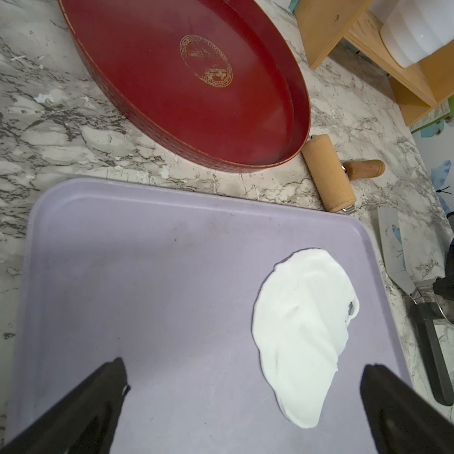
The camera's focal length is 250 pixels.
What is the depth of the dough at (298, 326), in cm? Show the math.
Real size ≈ 16.3 cm
Edges: (275, 396), (325, 250)
Apparent size = sqrt((325 - 275)^2 + (396 - 250)^2) = 154 px
Depth = focal length * real size / apparent size = 250 * 16.3 / 154 = 26.5 cm
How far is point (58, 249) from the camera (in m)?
0.170
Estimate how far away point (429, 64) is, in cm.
61.2
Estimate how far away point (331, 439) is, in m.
0.239
